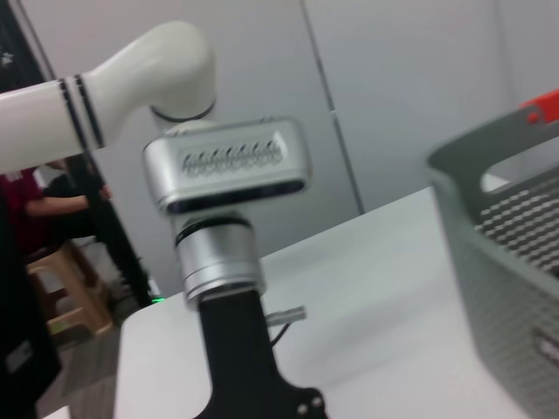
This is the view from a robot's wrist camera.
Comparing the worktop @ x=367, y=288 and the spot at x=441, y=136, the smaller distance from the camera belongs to the worktop @ x=367, y=288.
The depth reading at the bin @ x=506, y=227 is 48.3 centimetres.
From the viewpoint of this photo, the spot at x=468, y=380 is 45.7 centimetres away.
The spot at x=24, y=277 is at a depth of 90.3 centimetres.
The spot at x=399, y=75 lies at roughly 86.2 centimetres from the camera.
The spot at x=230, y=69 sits 83.6 centimetres from the camera.
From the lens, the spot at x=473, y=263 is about 37.8 centimetres away.
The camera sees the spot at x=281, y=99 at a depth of 86.2 centimetres.
